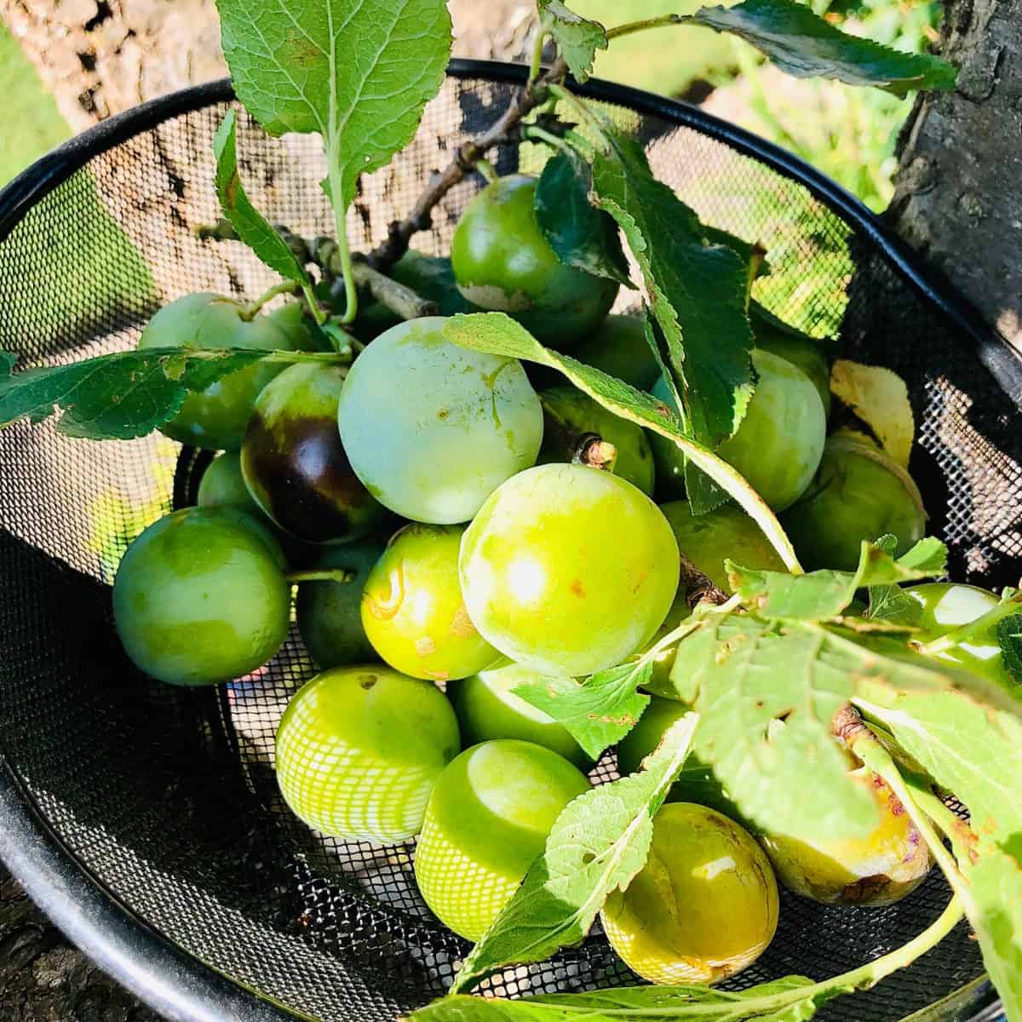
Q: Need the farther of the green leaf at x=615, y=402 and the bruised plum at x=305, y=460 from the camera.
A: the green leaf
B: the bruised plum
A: B
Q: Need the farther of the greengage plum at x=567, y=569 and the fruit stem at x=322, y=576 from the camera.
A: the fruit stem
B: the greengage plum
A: A
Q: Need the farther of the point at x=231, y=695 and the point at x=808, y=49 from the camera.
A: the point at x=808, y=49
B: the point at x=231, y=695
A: B
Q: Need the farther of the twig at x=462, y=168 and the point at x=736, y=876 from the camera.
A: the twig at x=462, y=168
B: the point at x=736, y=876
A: A
